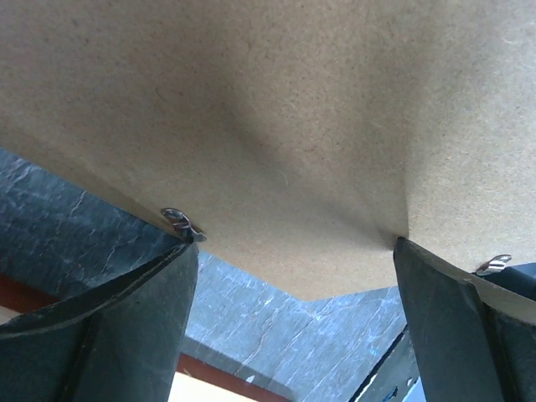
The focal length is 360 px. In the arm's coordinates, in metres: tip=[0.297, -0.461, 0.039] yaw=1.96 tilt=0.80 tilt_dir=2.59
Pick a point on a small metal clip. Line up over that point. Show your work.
Small metal clip: pixel (500, 260)
Spot straight below the gripper: (295, 247)
Offset right in the picture ~ 0.090 m
Offset up in the picture ~ -0.022 m
Picture right, in the arm's axes = (cos(yaw), sin(yaw)) = (cos(1.96), sin(1.96)) = (-0.379, 0.925)
Picture up, in the arm's axes = (-sin(yaw), cos(yaw)) = (-0.925, -0.379)
Move = offset right * picture right + offset up * picture up = 0.090 * (-0.379, 0.925) + (-0.022) * (-0.925, -0.379) = (-0.014, 0.092) m
Goal = tip + move = (0.297, -0.461) + (-0.014, 0.092) = (0.283, -0.369) m
Length of the move = sqrt((-0.014)**2 + 0.092**2) = 0.093 m
Lined up to begin with (within 0.02 m)? 0.093 >= 0.02, so no
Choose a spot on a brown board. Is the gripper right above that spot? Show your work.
Brown board: pixel (337, 125)
Spot straight below the gripper: (295, 247)
Offset right in the picture ~ -0.012 m (measured in the arm's xy plane; from this camera angle, the point appears right of the landing spot)
Offset up in the picture ~ 0.058 m
Picture right, in the arm's axes = (cos(yaw), sin(yaw)) = (cos(1.96), sin(1.96)) = (-0.379, 0.925)
Picture up, in the arm's axes = (-sin(yaw), cos(yaw)) = (-0.925, -0.379)
Move = offset right * picture right + offset up * picture up = -0.012 * (-0.379, 0.925) + 0.058 * (-0.925, -0.379) = (-0.049, -0.033) m
Goal = tip + move = (0.297, -0.461) + (-0.049, -0.033) = (0.248, -0.494) m
Length of the move = sqrt((-0.049)**2 + (-0.033)**2) = 0.059 m
Lined up (within 0.02 m)? 0.059 >= 0.02, so no
